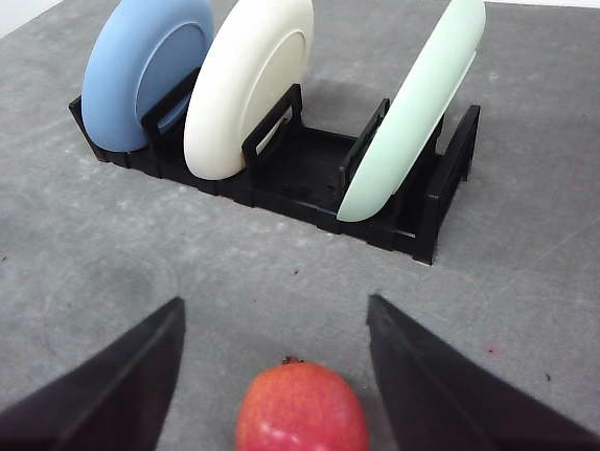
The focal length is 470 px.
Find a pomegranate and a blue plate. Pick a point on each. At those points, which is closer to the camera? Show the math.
Pomegranate: at (299, 406), depth ~ 25.9 cm
Blue plate: at (155, 38), depth ~ 41.8 cm
Compare the depths: 25.9 < 41.8
Closer: pomegranate
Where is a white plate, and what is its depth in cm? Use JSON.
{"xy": [259, 50], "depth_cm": 35.4}
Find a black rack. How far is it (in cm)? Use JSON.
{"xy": [299, 178], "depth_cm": 47.6}
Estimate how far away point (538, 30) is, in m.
0.594
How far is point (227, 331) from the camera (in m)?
0.377
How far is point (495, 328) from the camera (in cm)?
34.3
